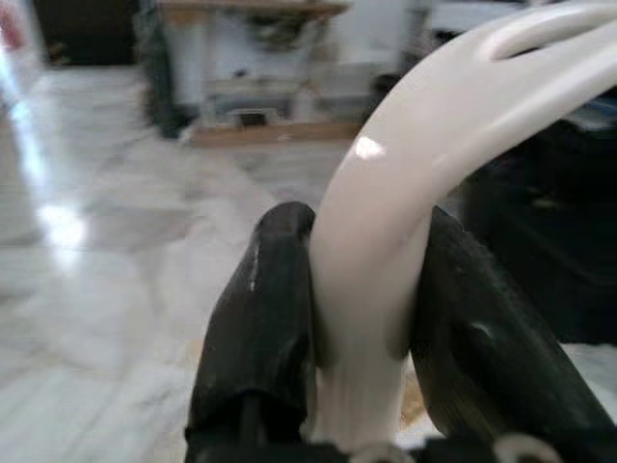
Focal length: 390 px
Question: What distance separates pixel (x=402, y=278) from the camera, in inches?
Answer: 2.6in

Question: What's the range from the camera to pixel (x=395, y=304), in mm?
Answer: 69mm

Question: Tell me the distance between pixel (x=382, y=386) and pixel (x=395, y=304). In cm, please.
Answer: 2.5cm

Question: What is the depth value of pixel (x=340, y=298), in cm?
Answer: 6.7cm

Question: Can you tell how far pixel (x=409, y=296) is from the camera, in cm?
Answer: 7.0cm

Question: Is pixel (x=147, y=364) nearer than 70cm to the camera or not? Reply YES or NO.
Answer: NO

